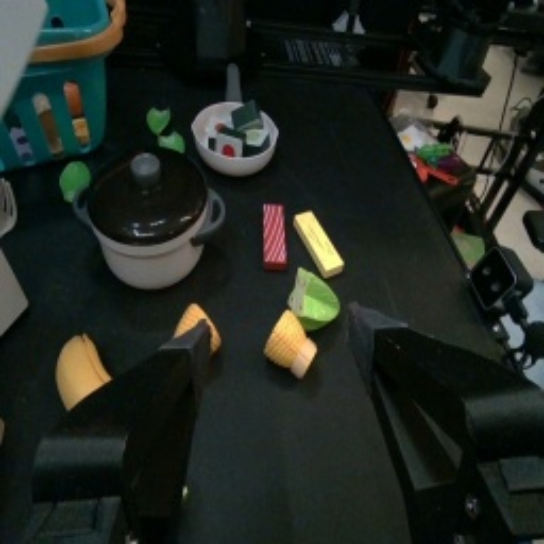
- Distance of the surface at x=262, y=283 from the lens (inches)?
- 14.3 inches from the camera.
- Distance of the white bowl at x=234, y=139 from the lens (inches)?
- 17.4 inches from the camera.
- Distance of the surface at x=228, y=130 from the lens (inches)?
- 17.6 inches from the camera.
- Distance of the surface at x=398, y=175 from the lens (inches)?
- 20.1 inches from the camera.
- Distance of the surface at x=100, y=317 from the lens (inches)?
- 12.5 inches from the camera.
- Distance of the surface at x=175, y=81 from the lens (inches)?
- 22.8 inches from the camera.
